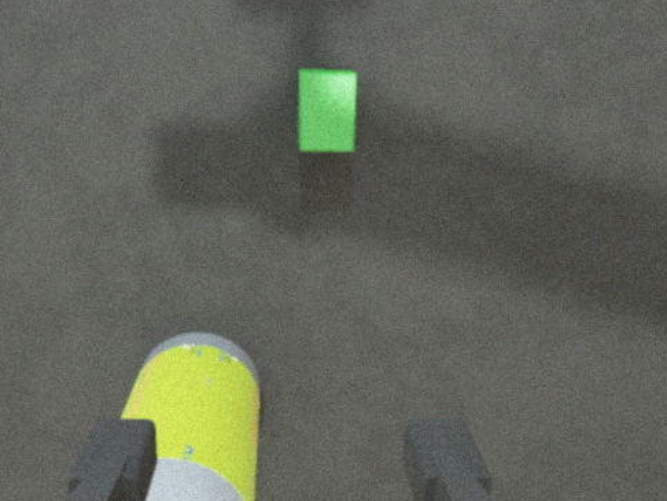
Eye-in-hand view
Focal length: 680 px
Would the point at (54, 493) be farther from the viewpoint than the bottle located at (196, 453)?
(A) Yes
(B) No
(A)
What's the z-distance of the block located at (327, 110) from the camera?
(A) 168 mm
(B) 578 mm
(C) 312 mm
(C)
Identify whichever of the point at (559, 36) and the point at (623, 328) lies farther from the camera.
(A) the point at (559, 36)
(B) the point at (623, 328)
(B)
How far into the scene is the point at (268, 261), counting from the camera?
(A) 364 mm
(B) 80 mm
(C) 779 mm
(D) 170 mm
(A)
